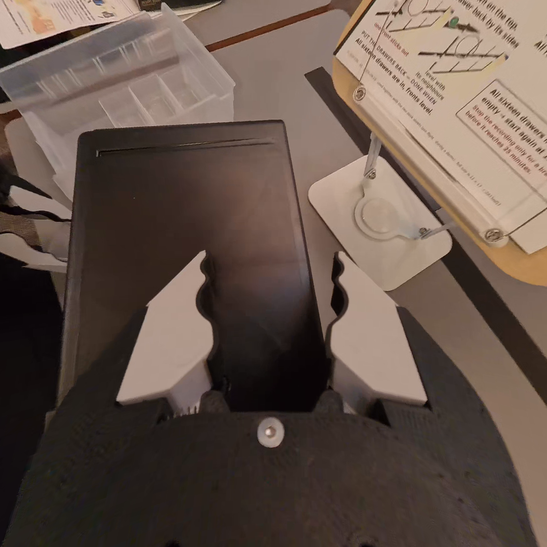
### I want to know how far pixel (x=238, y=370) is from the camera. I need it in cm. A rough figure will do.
13 cm

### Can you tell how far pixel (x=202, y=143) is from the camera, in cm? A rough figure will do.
17 cm

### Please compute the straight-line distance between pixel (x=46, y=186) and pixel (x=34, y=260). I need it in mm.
208 mm

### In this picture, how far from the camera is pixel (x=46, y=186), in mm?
400 mm

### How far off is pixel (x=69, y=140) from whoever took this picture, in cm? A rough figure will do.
42 cm

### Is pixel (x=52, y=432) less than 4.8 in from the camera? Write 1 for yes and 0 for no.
1

